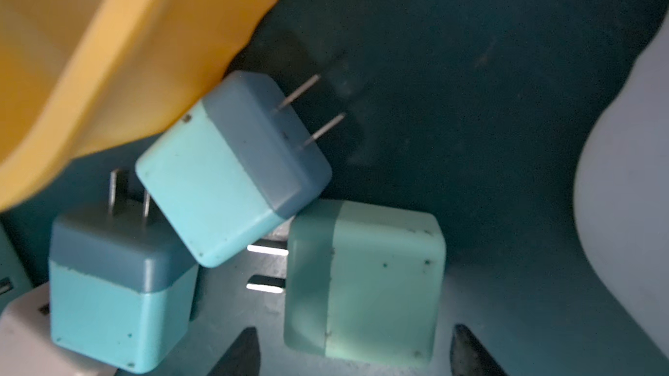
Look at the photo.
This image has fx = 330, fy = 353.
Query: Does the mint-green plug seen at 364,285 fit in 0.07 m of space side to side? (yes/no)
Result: yes
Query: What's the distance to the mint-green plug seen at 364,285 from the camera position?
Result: about 0.094 m
